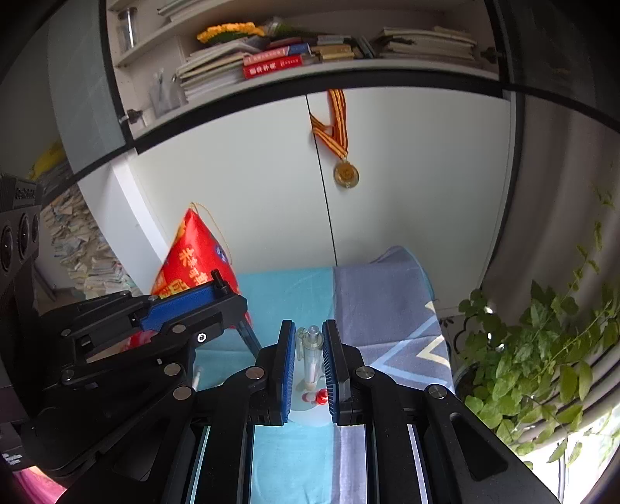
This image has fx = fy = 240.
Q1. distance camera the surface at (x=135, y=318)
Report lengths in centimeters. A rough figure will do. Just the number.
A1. 11

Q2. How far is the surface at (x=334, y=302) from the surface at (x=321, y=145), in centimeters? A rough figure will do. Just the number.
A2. 34

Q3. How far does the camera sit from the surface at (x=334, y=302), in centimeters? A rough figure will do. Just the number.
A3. 39

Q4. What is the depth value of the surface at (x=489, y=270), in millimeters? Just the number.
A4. 717

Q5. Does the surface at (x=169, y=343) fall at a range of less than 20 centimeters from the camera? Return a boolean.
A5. True

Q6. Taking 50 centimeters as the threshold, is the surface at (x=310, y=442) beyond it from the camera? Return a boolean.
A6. False

